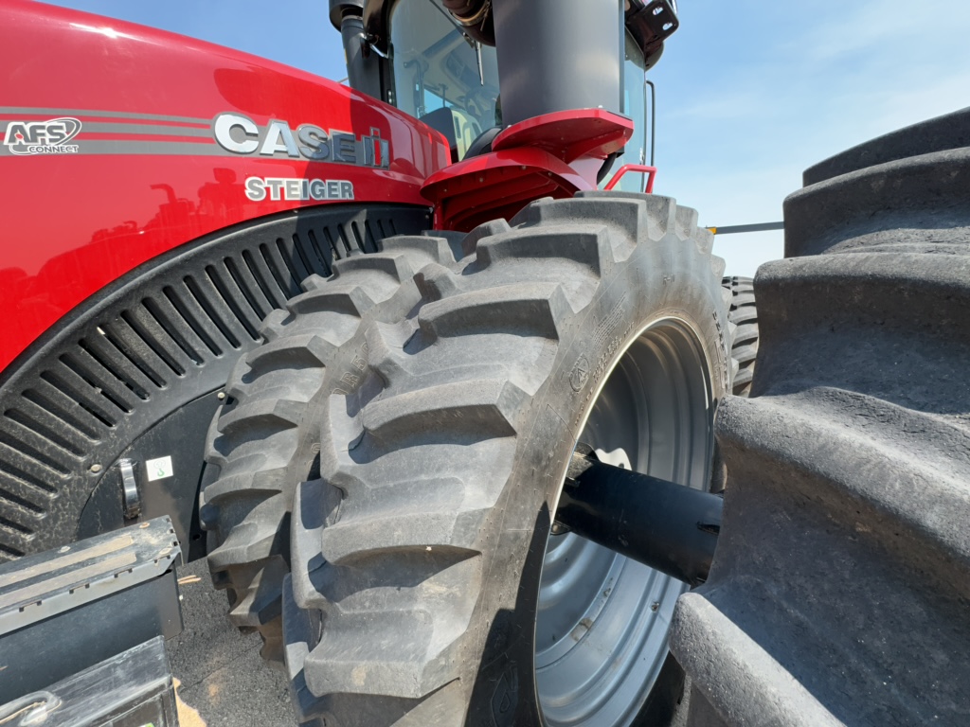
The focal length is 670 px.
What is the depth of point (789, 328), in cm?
147.6
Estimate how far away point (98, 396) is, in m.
2.287
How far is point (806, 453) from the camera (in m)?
1.205
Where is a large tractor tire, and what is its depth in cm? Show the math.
Position in the image: (278, 413)
Opposite edges: (232, 619), (389, 239)
Size in the image = sqrt((389 - 232)^2 + (619 - 239)^2) = 411 px
Actual size: about 137.7 cm
Depth = focal length * actual size / size in the image = 670 * 137.7 / 411 = 224.5 cm
